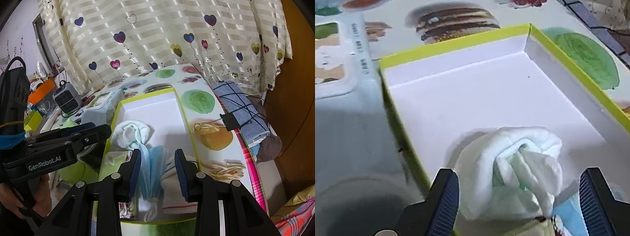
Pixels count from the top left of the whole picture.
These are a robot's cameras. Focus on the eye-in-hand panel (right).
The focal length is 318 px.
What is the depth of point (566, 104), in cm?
28.3
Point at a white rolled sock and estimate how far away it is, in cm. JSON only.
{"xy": [513, 172], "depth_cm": 17.2}
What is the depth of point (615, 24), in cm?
87.0
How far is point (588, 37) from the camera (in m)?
0.372
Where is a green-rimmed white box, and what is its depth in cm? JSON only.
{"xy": [477, 90], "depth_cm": 27.4}
